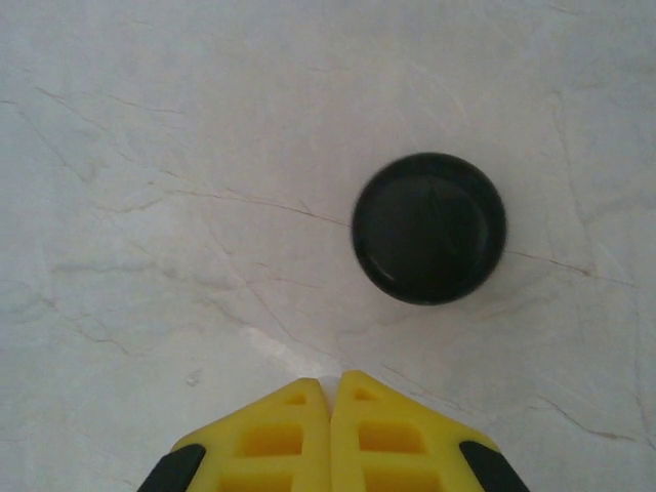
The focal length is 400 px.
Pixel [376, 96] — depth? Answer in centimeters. Maybe 14.4 cm.
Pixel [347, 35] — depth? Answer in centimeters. Maybe 14.6 cm.
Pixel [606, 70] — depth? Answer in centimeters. Maybe 12.2 cm.
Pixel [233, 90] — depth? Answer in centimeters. Maybe 16.2 cm.
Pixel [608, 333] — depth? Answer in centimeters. Maybe 12.8 cm.
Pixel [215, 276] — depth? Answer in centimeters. Maybe 17.2 cm.
